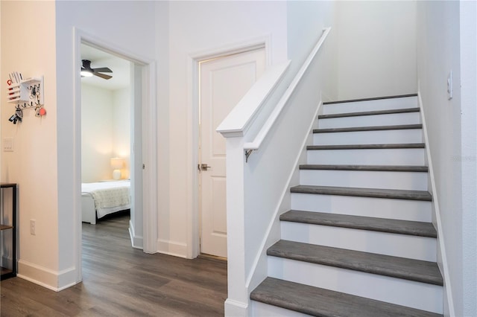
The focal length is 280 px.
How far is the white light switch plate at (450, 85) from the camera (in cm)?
118.4
